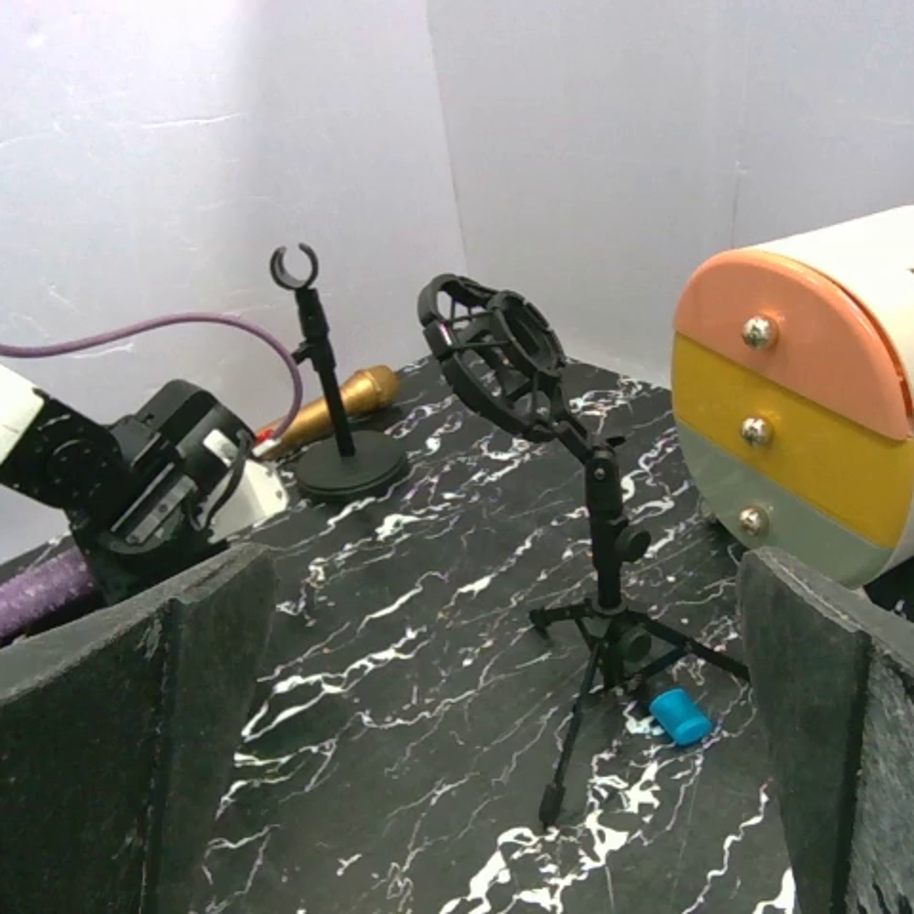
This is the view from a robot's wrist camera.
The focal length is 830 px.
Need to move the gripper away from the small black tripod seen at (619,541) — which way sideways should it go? left
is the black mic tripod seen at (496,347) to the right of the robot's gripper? nope
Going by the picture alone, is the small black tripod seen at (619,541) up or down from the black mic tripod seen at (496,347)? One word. down
